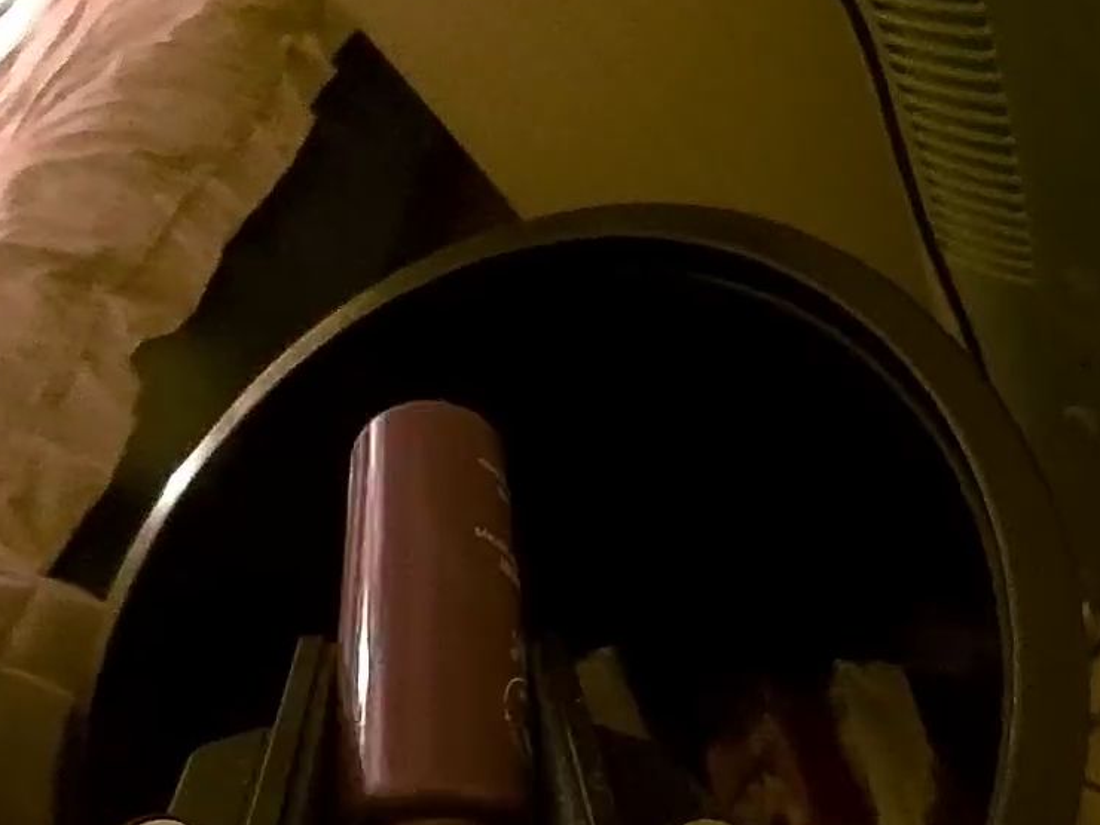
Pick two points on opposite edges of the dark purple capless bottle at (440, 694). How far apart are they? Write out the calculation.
True size ≈ 2.2 cm
Edge pixels: (337, 699), (521, 691)
Apparent size = √((521 − 337)² + (699 − 691)²) = 184 px
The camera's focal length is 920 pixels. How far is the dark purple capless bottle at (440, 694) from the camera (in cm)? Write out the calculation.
Distance = focal length × true size / apparent size = 920 × 2.2 / 184 = 11.0 cm
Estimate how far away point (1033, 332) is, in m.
0.353
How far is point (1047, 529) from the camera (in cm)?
13.8
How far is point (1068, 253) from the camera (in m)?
0.304
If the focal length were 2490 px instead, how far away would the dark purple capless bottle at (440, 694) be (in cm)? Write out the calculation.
Distance = focal length × true size / apparent size = 2490 × 2.2 / 184 = 29.8 cm
